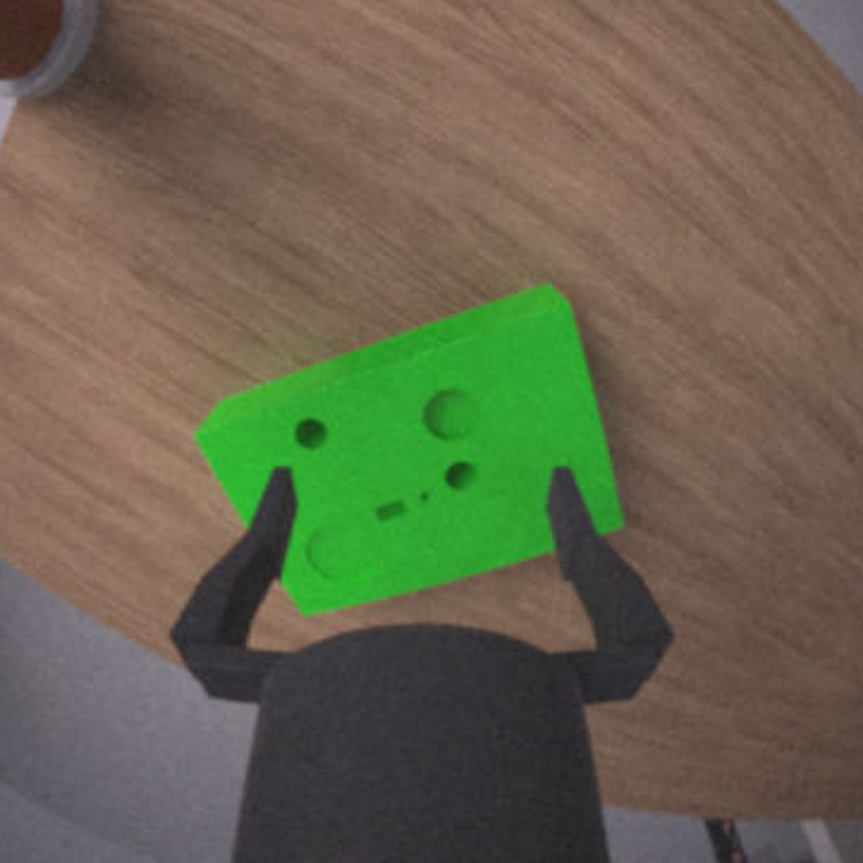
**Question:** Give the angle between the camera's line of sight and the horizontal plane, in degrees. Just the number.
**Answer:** 64

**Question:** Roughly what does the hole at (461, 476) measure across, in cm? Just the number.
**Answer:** 1.8

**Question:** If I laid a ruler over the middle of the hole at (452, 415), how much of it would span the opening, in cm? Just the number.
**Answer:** 2.8

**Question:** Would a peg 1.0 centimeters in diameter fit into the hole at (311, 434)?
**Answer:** yep

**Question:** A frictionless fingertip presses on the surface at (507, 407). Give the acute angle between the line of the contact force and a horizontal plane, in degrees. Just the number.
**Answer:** 90

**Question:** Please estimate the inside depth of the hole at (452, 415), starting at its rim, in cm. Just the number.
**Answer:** 0.8

